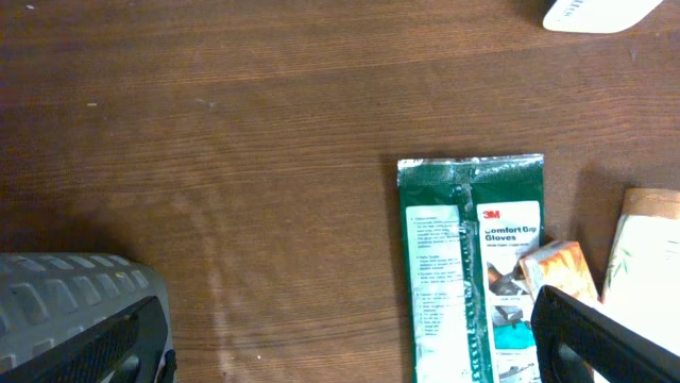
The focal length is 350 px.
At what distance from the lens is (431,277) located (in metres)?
0.32

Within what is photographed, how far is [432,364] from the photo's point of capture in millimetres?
318

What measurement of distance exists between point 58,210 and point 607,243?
0.55m

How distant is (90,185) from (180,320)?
16.5 centimetres

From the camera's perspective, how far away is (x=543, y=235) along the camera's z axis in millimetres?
337

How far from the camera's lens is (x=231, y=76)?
0.36 m

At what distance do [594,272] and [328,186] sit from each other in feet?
0.90

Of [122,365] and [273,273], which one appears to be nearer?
[122,365]

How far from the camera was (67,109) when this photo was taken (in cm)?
35.6

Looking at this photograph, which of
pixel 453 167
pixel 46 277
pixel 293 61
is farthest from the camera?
pixel 293 61

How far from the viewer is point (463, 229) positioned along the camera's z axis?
12.86 inches

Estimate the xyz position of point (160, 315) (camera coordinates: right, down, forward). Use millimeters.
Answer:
(-49, 33, 92)

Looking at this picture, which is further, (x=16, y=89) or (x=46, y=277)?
(x=16, y=89)

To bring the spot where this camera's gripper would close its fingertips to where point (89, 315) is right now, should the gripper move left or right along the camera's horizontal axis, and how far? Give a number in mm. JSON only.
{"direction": "left", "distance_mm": 166}

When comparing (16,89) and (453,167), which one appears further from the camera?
(16,89)

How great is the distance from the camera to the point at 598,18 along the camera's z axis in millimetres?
329

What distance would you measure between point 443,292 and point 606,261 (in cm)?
16.8

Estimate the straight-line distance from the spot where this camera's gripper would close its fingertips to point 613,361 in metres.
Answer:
0.06

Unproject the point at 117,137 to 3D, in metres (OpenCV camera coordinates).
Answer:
(-0.231, -0.056, 0.353)

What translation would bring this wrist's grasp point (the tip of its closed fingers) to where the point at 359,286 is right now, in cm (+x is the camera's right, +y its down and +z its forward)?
(1.9, 5.8, 24.1)

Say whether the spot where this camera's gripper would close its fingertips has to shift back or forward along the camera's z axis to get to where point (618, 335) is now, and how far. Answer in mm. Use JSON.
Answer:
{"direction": "back", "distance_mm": 32}

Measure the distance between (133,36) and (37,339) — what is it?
30.8cm

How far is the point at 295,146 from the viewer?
349 mm

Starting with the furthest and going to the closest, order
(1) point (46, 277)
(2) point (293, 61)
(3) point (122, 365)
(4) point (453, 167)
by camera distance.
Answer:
1. (2) point (293, 61)
2. (4) point (453, 167)
3. (1) point (46, 277)
4. (3) point (122, 365)

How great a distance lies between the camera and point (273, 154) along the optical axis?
349 millimetres

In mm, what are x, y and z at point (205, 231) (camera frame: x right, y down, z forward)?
(-136, 39, 343)

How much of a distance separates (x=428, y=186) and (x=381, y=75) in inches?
4.90
